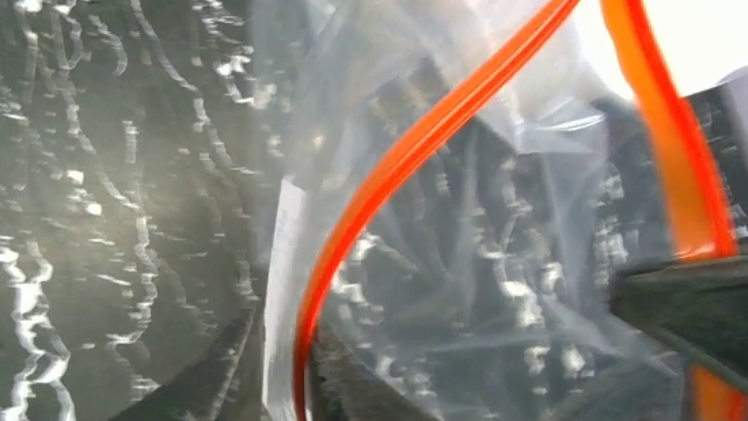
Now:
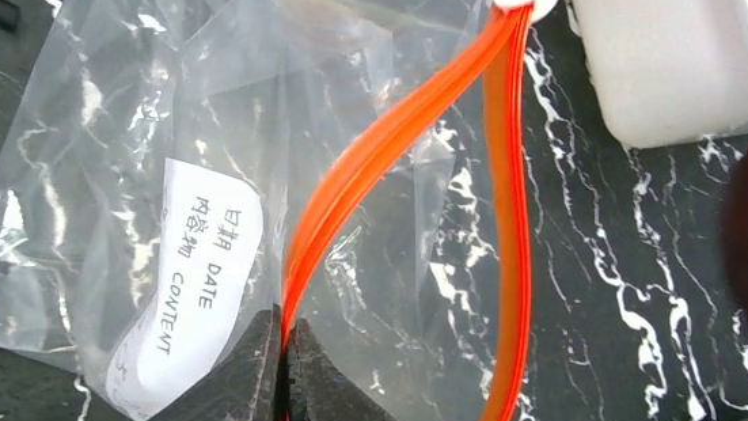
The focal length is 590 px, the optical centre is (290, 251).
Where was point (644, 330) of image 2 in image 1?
[525, 295]
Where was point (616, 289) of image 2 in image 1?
[497, 261]
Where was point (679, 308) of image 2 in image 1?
[554, 270]
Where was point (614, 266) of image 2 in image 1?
[493, 240]
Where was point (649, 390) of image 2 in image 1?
[535, 349]
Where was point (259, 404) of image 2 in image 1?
on the gripper
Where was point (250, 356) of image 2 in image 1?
on the gripper
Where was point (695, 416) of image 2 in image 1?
[577, 365]
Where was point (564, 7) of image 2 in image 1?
out of view
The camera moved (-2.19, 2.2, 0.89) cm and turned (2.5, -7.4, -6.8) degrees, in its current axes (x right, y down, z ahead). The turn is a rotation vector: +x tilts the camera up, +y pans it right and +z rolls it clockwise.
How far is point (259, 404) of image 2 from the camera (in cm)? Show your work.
In image 1: it moves with the camera, so can't triangulate
Depth by eye ≈ 9.0 cm
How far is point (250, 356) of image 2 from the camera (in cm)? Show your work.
In image 1: it moves with the camera, so can't triangulate
Depth by eye ≈ 11.0 cm
